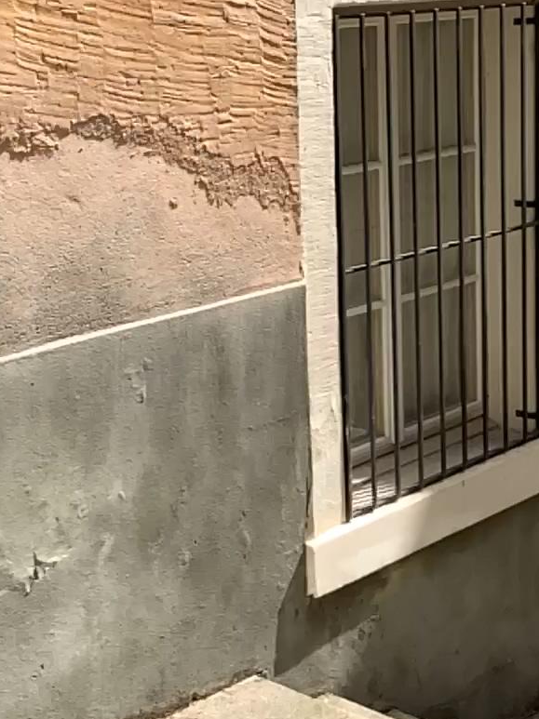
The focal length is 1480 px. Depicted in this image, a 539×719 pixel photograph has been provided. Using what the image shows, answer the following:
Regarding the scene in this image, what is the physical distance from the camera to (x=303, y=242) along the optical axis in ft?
12.9

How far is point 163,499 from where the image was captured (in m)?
3.69

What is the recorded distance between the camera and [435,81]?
4.76 metres

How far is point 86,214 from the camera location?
337cm

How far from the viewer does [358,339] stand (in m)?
4.65

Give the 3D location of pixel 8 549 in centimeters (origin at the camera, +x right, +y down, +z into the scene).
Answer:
(-58, 42, 333)

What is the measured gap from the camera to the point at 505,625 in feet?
16.4

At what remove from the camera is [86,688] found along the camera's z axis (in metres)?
3.58

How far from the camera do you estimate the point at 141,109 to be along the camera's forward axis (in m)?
3.45

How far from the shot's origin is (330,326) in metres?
4.15
